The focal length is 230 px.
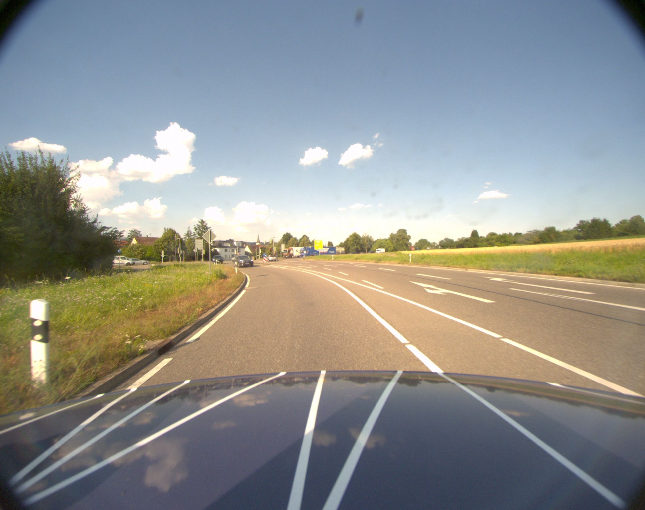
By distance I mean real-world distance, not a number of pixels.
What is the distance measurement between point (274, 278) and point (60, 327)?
1184cm

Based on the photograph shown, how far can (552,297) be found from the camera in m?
6.96

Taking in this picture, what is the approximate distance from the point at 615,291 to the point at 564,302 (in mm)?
2808

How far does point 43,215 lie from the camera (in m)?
14.6

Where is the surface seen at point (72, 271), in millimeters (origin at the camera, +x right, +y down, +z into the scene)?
(-17291, 979, 15611)

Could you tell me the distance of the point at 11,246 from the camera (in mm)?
11545

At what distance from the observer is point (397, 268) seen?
2069 cm

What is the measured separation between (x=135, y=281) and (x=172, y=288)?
3325 millimetres

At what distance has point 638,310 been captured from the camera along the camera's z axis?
520cm

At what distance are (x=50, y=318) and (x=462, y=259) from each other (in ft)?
62.9

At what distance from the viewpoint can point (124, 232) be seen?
21658mm

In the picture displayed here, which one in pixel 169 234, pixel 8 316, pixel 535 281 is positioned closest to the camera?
pixel 8 316

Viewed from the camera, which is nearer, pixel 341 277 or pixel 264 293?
pixel 264 293

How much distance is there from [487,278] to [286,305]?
413 inches

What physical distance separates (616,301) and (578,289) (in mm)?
1910

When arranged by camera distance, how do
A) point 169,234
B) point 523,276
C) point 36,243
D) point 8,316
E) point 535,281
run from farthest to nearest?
1. point 169,234
2. point 36,243
3. point 523,276
4. point 535,281
5. point 8,316

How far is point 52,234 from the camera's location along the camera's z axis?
1538cm

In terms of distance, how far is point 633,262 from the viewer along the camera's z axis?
958 centimetres

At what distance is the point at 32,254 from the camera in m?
12.7

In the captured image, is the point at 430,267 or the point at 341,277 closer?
the point at 341,277

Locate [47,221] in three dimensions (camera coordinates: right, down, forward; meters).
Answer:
(-17.83, -2.33, 14.63)

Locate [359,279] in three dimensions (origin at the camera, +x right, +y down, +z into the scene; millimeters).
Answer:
(2211, 1318, 13846)

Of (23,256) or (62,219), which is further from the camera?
(62,219)
